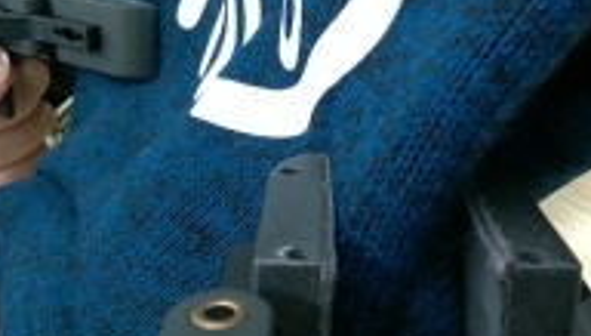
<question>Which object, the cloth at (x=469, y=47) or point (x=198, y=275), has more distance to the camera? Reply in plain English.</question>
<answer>For the cloth at (x=469, y=47) versus point (x=198, y=275), the deeper object is point (x=198, y=275).</answer>
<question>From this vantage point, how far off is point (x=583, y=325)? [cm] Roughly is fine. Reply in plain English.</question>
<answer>Point (x=583, y=325) has a depth from the camera of 7 centimeters.</answer>
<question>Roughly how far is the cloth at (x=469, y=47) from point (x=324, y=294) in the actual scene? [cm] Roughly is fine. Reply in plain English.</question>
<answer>A straight line from the cloth at (x=469, y=47) to point (x=324, y=294) would be 4 centimeters long.</answer>
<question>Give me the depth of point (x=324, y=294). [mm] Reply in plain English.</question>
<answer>Measured from the camera, point (x=324, y=294) is 74 millimeters away.</answer>
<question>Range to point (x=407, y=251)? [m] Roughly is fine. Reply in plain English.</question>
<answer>The depth of point (x=407, y=251) is 0.09 meters.</answer>
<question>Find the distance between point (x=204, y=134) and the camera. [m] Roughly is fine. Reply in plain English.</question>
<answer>Point (x=204, y=134) is at a depth of 0.16 meters.</answer>
